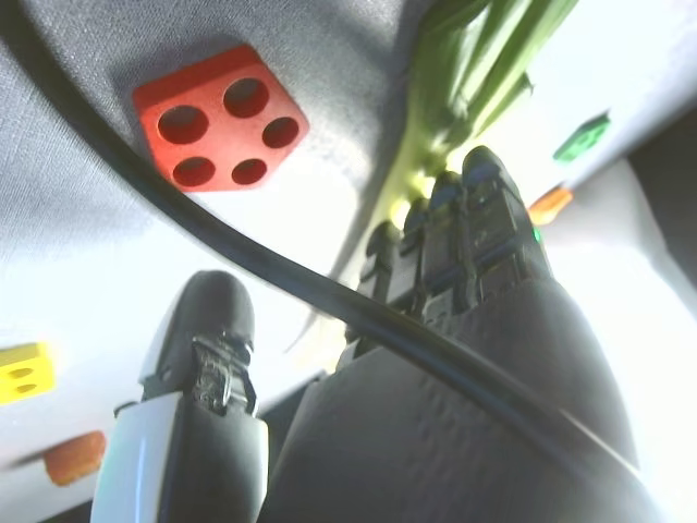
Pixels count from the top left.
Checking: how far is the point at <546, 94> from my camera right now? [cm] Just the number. 20.3
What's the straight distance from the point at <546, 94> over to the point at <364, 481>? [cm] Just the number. 22.3
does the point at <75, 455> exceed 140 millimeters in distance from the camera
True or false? True
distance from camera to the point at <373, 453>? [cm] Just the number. 6.6
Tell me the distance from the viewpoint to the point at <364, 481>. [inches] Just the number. 2.5
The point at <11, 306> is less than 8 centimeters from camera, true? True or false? False
